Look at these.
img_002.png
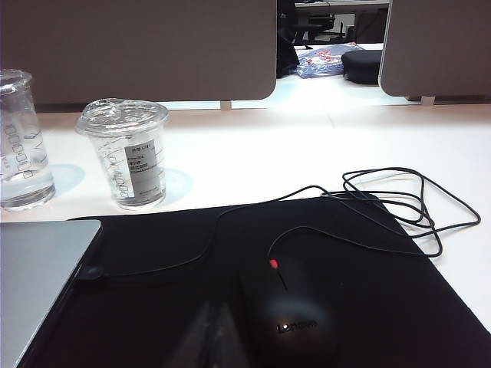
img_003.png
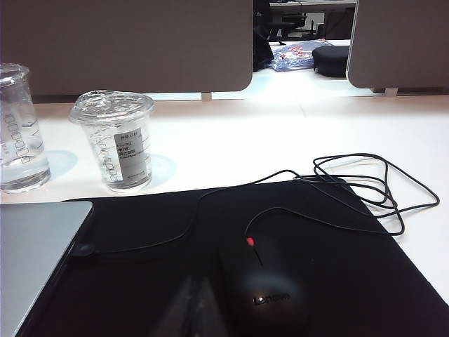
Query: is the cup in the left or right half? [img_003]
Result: left
